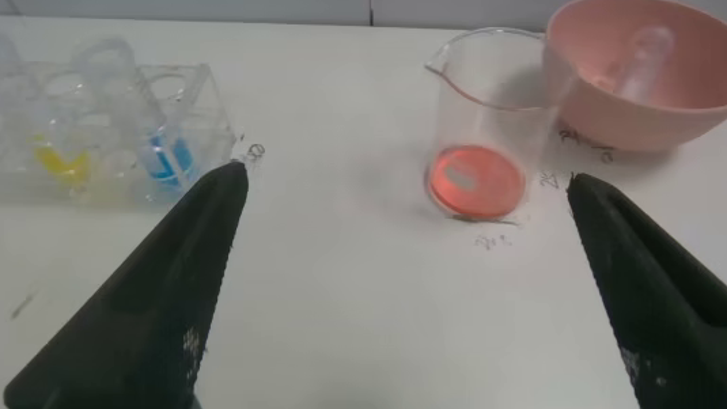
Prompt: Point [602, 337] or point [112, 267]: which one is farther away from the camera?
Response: From the camera's viewpoint, the farther of point [602, 337] and point [112, 267] is point [112, 267].

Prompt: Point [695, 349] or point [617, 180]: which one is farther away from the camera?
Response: From the camera's viewpoint, the farther of point [695, 349] and point [617, 180] is point [617, 180].

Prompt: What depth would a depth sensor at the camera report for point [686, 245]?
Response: In this image, the depth of point [686, 245] is roughly 29.8 cm.

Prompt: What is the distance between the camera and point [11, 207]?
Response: The scene depth at point [11, 207] is 33.3 cm.

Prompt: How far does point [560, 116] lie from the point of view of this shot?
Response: Seen from the camera, point [560, 116] lies at a depth of 34.3 cm.

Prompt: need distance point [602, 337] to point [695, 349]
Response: The distance of point [602, 337] from point [695, 349] is about 21.7 cm.

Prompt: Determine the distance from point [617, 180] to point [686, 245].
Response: As the crow flies, point [617, 180] to point [686, 245] is 6.5 cm.

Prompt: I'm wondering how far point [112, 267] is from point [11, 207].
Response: A straight line from point [11, 207] to point [112, 267] would be 10.8 cm long.

